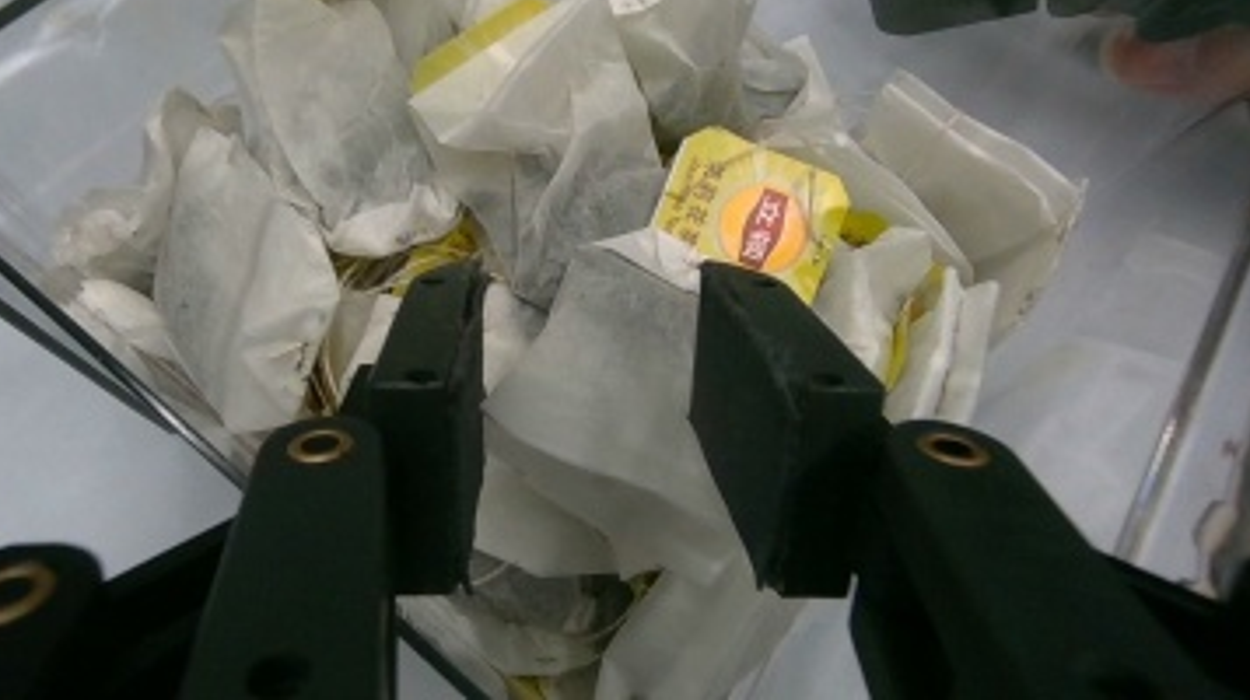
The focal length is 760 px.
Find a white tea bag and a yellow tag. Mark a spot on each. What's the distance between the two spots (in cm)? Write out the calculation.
White tea bag: at (334, 145), depth ≈ 13.9 cm
Yellow tag: at (751, 204), depth ≈ 13.8 cm
Difference across the image ≈ 7.7 cm
Depth difference = 13.9 − 13.8 = 0.1 cm
Distance = √(difference across the image² + depth difference²) = √(7.7² + 0.1²) = 7.7 cm
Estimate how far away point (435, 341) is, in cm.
8.2
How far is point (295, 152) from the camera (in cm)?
13.7
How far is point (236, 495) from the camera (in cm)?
17.6
